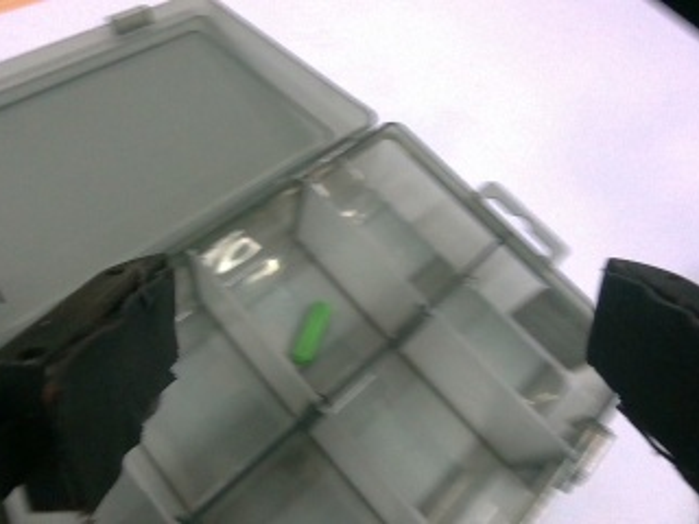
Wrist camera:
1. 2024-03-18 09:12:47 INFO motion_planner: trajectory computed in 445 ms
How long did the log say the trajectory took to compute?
The log says it took 445 ms.
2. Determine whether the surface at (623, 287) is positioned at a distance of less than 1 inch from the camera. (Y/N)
N
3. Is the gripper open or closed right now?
The gripper is open, with its two dark fingers spread wide apart.
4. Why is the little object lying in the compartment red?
It isn't red; the little object in the compartment is green.
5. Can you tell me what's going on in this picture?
An open, see-through grey plastic case with divided compartments sits on a pale surface between two dark gripper fingers, with a small green object inside it.
